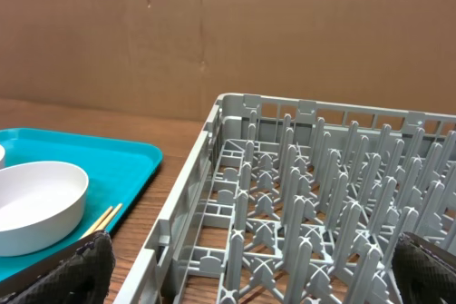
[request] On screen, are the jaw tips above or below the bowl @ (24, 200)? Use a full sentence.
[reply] The jaw tips appear below the bowl @ (24, 200) in the photo.
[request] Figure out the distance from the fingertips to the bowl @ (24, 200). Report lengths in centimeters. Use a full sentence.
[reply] Measured at the fingertips, my distance to the bowl @ (24, 200) is 37.0 cm.
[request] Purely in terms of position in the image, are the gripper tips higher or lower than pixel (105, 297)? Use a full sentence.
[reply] The gripper tips are higher in the image.
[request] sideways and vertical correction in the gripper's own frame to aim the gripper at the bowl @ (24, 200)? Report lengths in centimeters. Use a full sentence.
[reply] To line the gripper up with the bowl @ (24, 200) in its own frame, it should move 27.2 cm to the left and 13.8 cm down.
